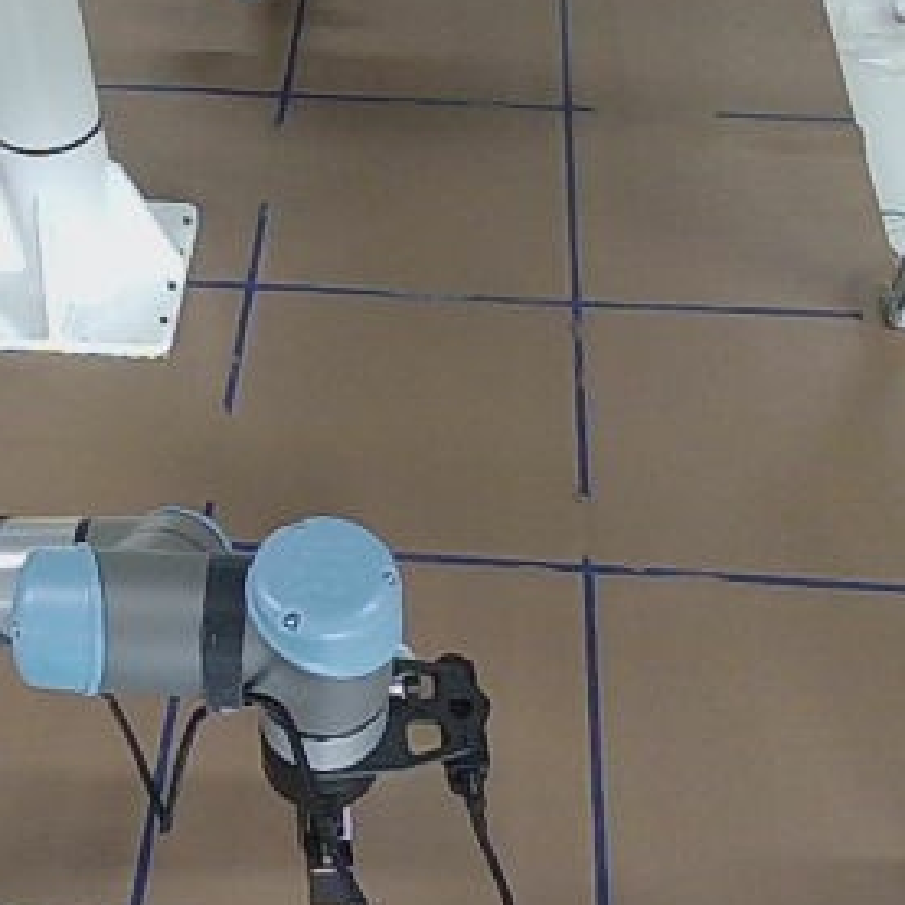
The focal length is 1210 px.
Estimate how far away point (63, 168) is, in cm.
129.3
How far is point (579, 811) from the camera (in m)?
1.08
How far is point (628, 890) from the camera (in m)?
1.04
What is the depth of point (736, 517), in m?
1.28
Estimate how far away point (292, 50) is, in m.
1.78
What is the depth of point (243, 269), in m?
1.50
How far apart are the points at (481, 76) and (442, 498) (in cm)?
79.2
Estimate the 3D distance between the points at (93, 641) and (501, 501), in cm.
76.3
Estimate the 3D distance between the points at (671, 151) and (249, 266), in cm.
60.9
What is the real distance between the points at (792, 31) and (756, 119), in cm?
24.8
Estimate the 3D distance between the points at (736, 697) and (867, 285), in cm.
63.2
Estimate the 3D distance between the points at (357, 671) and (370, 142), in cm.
124.2
